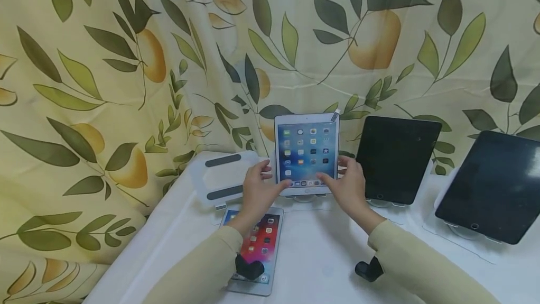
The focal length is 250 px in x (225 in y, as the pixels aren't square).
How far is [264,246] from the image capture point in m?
0.50

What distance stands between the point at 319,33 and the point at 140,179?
1.763 feet

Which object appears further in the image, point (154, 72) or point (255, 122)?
point (255, 122)

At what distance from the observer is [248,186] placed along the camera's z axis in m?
0.48

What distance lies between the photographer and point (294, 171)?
1.824 ft

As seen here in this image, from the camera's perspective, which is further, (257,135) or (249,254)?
(257,135)

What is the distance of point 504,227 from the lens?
448 mm

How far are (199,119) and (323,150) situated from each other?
1.265 feet

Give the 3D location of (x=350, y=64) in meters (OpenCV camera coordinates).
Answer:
(0.162, -0.196, 0.519)

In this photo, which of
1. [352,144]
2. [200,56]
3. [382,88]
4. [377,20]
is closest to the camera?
[377,20]

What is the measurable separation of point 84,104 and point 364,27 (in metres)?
0.52

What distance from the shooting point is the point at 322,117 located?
521mm

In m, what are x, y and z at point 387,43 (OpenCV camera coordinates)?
(0.225, -0.230, 0.493)

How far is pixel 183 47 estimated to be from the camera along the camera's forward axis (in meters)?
0.59

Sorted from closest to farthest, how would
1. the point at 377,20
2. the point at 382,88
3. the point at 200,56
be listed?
the point at 377,20
the point at 382,88
the point at 200,56

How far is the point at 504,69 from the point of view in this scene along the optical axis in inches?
17.80

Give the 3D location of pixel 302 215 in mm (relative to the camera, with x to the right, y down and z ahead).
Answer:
(73, 160, 566)

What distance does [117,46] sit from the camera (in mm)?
448

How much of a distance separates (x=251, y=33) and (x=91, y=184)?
441 millimetres

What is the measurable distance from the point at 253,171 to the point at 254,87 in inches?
9.46

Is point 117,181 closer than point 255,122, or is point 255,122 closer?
point 117,181

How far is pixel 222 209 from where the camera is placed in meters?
0.57

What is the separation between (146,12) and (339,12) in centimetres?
37.1
